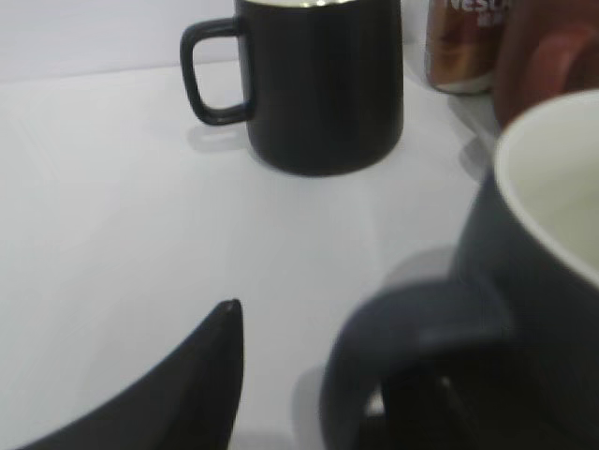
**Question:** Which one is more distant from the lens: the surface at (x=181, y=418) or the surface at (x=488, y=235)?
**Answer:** the surface at (x=488, y=235)

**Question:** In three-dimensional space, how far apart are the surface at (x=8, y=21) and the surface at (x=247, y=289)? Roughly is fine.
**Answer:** ~33 cm

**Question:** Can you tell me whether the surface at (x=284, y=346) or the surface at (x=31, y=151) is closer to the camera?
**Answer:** the surface at (x=284, y=346)

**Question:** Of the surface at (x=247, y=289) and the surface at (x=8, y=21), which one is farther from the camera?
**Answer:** the surface at (x=8, y=21)

